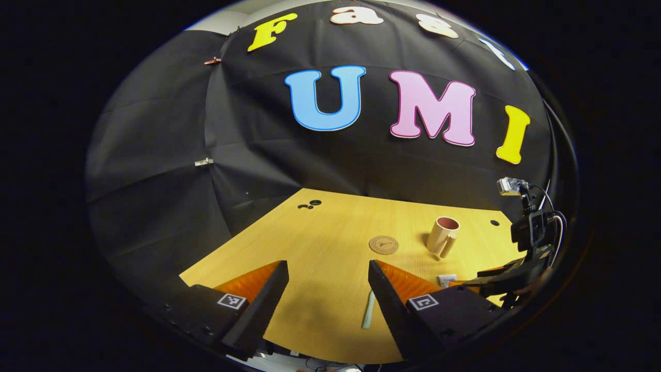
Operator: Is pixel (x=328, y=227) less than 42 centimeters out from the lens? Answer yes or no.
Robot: no
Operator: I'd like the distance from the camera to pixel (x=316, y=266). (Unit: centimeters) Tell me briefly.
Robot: The depth is 36.8 centimeters.
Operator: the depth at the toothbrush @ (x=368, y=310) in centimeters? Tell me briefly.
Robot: It's about 23.4 centimeters away.
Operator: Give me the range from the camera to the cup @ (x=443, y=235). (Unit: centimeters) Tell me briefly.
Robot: Depth: 35.6 centimeters.
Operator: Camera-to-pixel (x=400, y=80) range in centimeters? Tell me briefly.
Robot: That's 43.6 centimeters.
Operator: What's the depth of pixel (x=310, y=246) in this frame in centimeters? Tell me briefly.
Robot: Somewhere near 44.4 centimeters.
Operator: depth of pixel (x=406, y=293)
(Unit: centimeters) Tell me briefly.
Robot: 8.3 centimeters.
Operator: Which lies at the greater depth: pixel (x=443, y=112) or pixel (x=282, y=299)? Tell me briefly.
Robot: Pixel (x=443, y=112) is farther.
